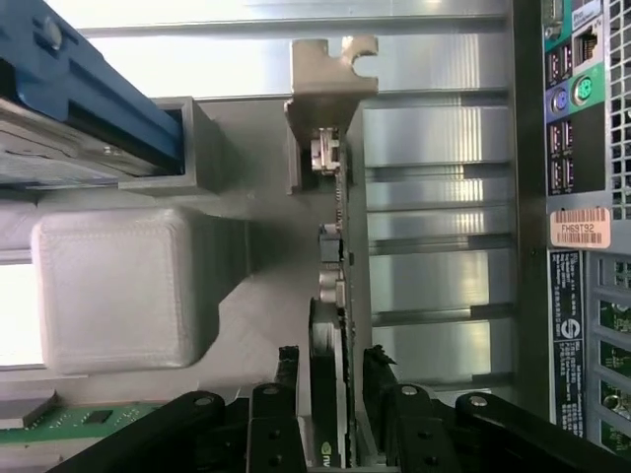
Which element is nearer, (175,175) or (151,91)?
(175,175)

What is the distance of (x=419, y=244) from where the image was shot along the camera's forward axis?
213 millimetres

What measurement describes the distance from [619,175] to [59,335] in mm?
188

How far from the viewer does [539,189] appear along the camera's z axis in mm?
194

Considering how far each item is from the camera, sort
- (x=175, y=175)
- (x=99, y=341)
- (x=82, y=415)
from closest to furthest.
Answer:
(x=99, y=341) → (x=175, y=175) → (x=82, y=415)

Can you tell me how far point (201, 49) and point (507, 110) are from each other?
0.543 ft

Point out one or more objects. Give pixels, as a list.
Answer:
- gpu (333, 296)

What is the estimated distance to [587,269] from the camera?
0.197m

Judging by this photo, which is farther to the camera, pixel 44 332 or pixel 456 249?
pixel 456 249

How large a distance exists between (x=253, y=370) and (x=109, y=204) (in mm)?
114

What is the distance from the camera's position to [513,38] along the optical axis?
19.1 cm

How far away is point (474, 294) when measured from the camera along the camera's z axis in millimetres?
214

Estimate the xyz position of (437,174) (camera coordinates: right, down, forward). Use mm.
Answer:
(67, -36, 211)

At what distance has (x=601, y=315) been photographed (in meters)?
0.196

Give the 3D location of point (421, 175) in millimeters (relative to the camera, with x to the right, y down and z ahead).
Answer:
(58, -35, 211)

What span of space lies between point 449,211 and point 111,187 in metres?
0.178

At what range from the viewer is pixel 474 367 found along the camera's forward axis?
21.6cm

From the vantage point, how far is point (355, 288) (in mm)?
209
